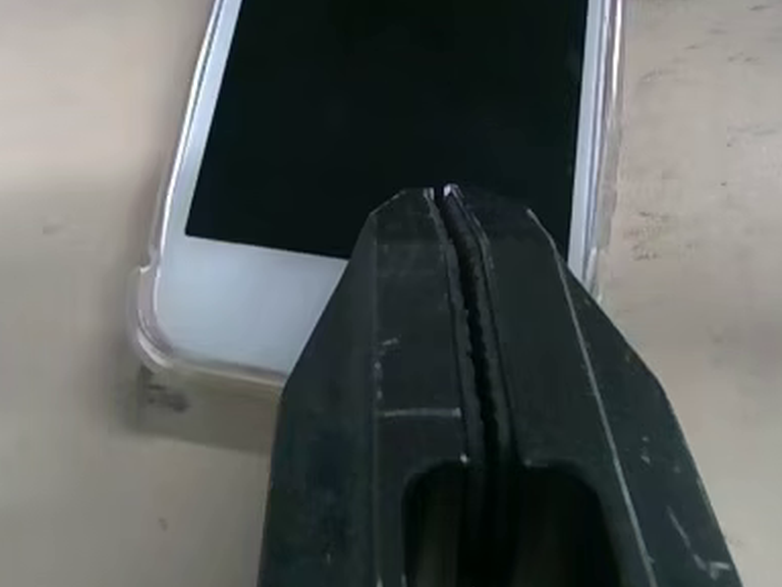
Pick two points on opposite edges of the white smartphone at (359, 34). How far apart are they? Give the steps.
Actual span ≈ 6.0 cm
Opposite edges: (214, 11), (613, 74)
Span in pixels = √((613 - 214)² + (74 - 11)²) = 404 px
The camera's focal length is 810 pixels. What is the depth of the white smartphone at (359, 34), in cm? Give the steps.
Depth = focal length × actual span / span in pixels = 810 × 6.0 / 404 = 12.0 cm
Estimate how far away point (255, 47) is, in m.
0.118
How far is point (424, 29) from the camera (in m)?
0.117
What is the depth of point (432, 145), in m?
0.110
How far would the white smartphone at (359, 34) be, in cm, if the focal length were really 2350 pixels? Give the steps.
Depth = focal length × actual span / span in pixels = 2350 × 6.0 / 404 = 34.9 cm
